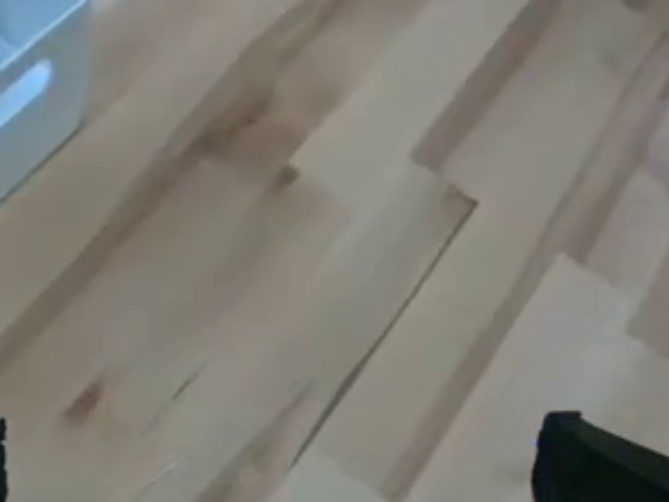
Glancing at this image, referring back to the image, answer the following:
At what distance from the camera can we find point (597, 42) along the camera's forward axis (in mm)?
463

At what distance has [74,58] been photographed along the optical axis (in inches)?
12.11

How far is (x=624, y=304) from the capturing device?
37.5cm

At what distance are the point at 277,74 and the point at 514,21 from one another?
0.487 feet

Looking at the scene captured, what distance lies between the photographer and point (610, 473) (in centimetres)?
9.2

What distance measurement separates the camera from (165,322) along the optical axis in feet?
1.030

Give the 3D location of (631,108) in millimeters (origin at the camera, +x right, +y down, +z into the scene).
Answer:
(157, -76, 442)

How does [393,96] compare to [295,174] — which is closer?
[295,174]

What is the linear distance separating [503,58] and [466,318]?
0.547ft

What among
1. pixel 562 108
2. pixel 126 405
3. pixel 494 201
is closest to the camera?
pixel 126 405

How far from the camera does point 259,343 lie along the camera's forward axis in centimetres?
32.0

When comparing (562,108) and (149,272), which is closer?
(149,272)

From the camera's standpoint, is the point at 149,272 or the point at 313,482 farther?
the point at 149,272

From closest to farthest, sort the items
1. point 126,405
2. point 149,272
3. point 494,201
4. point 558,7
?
1. point 126,405
2. point 149,272
3. point 494,201
4. point 558,7

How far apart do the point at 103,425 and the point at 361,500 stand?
4.28 inches

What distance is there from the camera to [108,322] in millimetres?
308

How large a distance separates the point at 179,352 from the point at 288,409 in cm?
5.2

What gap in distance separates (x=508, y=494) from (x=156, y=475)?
5.70 inches

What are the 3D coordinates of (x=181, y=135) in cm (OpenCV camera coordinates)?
(-7.7, -5.7, 36.5)

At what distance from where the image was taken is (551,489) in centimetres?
10.4

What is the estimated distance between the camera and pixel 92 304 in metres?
0.310

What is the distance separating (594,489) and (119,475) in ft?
0.734

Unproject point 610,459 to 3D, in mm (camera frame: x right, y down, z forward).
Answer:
(32, 25, 93)
